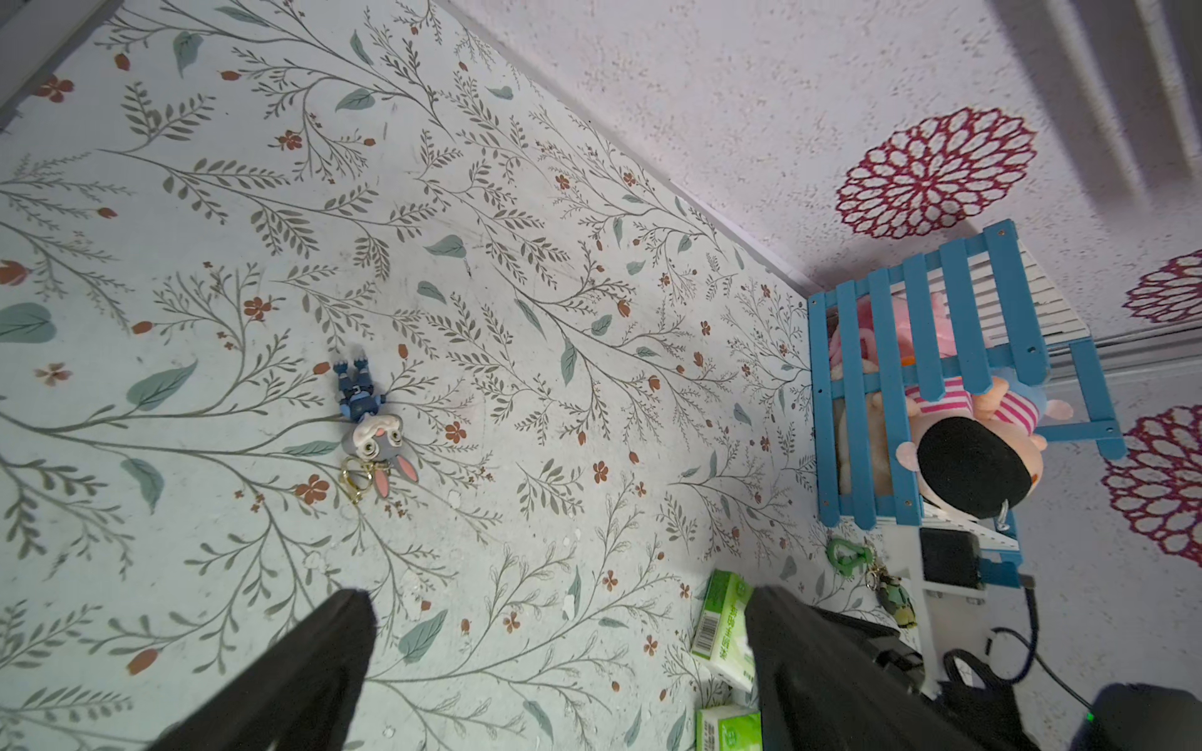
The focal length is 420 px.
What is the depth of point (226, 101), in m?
0.27
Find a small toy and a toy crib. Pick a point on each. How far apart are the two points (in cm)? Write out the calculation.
Small toy: at (373, 442), depth ≈ 24.5 cm
Toy crib: at (1008, 306), depth ≈ 42.0 cm
Gap across the image ≈ 56.2 cm
Depth gap = 42.0 − 24.5 = 17.5 cm
Total distance = √(gap across the image² + depth gap²) = √(56.2² + 17.5²) = 58.9 cm
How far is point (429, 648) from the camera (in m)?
0.26
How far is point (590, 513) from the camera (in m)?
0.34
